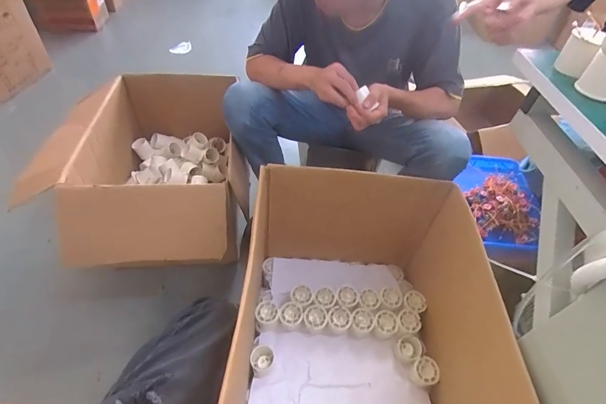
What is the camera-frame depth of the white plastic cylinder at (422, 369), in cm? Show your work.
Edges: (424, 355), (424, 387)
Real span across the view ≈ 7.1 cm
Apparent span = 387 - 355 = 32 px
Focal length ≈ 350 px
Depth = focal length · real span / apparent span = 350 · 7.1 / 32 = 77.7 cm
